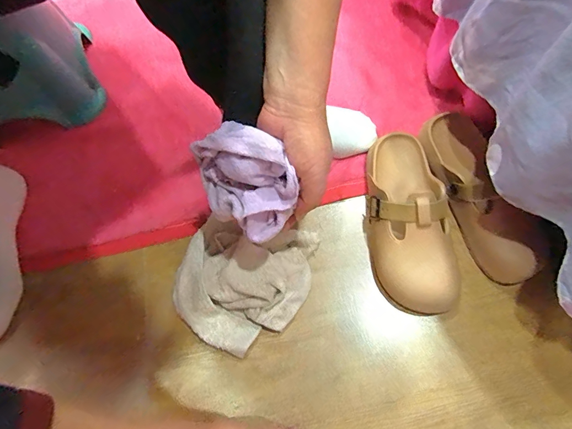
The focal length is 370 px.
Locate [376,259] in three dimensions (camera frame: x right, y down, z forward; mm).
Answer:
(121, 61, 479)

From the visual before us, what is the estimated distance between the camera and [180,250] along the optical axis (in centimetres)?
52.3

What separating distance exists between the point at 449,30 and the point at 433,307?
38.2cm

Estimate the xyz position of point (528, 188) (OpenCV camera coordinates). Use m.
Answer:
(0.234, -0.025, 0.331)

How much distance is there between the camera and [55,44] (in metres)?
0.54

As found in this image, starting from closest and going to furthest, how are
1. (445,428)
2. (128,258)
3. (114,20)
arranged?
(445,428), (128,258), (114,20)

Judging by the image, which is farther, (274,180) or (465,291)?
(465,291)

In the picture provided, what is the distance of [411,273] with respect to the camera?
17.52 inches

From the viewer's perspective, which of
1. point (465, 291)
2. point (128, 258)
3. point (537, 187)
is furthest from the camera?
point (128, 258)

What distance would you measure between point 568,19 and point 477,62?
0.333 ft

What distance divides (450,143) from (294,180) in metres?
0.31

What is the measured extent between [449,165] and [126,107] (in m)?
0.50

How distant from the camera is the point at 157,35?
2.088 feet

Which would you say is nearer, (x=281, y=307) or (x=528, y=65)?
(x=528, y=65)

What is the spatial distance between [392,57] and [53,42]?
505mm

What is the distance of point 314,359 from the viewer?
46.4 centimetres

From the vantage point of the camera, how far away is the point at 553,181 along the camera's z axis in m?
0.31

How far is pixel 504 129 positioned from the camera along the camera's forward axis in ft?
1.14

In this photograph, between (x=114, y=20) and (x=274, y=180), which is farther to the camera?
(x=114, y=20)

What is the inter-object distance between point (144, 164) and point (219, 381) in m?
0.33

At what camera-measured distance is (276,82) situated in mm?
324

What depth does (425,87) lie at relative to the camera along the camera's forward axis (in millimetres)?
578

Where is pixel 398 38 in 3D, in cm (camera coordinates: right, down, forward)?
(19.7, -30.8, 62.4)
